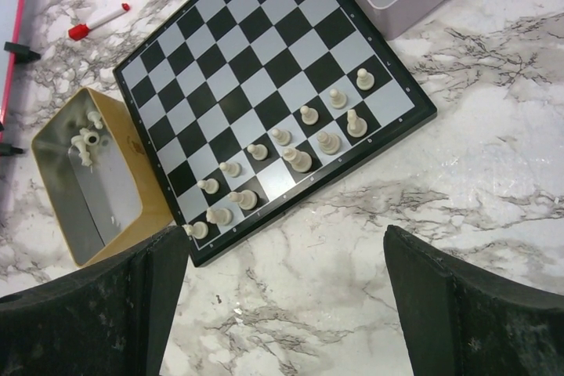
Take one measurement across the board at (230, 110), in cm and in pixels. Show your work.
Actual span ≈ 27.8 cm
Endpoints: (151, 162), (369, 22)
Span in the image = sqrt((369 - 151)^2 + (162 - 22)^2) = 259 px
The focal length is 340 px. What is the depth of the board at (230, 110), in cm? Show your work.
Depth = focal length * actual span / span in the image = 340 * 27.8 / 259 = 36.5 cm
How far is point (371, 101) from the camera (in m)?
0.309
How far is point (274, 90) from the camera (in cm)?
34.6
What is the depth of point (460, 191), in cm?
28.9
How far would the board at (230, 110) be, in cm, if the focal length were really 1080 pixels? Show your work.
Depth = focal length * actual span / span in the image = 1080 * 27.8 / 259 = 115.9 cm
